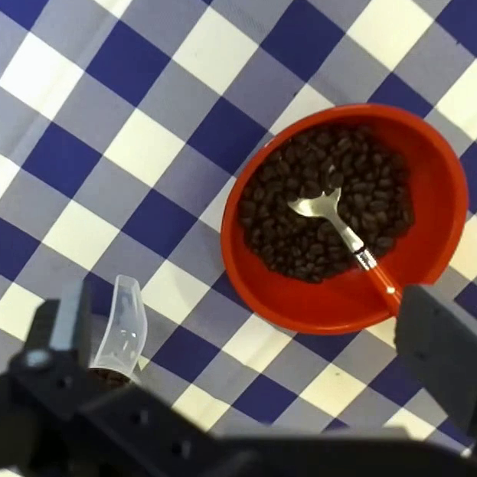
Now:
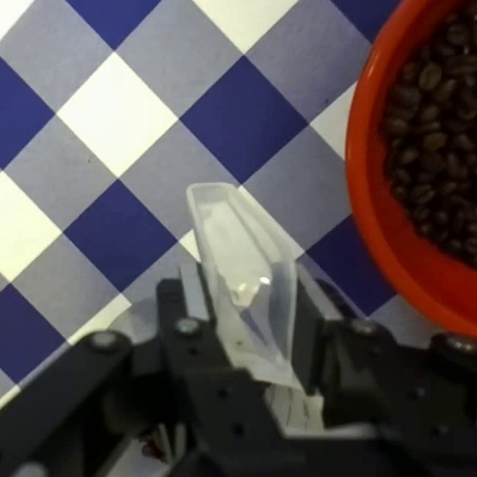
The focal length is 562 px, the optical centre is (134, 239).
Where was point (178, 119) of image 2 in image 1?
[120, 229]
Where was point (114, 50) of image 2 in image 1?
[71, 198]
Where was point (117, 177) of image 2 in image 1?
[89, 269]
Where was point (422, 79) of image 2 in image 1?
[255, 195]
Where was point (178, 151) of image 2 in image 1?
[124, 247]
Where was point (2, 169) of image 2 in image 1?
[12, 279]
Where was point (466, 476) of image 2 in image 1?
on the gripper
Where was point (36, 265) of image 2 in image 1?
hidden
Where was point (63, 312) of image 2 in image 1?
hidden
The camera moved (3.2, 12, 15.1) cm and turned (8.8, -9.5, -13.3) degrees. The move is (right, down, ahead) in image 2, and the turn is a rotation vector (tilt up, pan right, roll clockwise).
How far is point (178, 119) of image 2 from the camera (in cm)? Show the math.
In image 1: (120, 229)
Lens distortion: small
Corrected for the turn = (120, 229) rotated by (-8.8, 9.5, 13.3) degrees = (206, 323)
Shift in y = 323 − 119 = 204 px
Pixels from centre = 323 − 239 = 84 px
Depth = (focal length × move down − pixels from centre × move ahead) ÷ shift = (562 × 12 − 84 × 15.1) ÷ 204 = (6744 − 1268.4) ÷ 204 = 5475.6 ÷ 204 = 26.8 cm
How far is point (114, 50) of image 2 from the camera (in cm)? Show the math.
In image 1: (71, 198)
Lens distortion: small
Corrected for the turn = (71, 198) rotated by (-8.8, 9.5, 13.3) degrees = (165, 281)
Shift in y = 281 − 50 = 231 px
Pixels from centre = 281 − 239 = 42 px
Depth = (focal length × move down − pixels from centre × move ahead) ÷ shift = (562 × 12 − 42 × 15.1) ÷ 231 = (6744 − 634.2) ÷ 231 = 6109.8 ÷ 231 = 26.4 cm
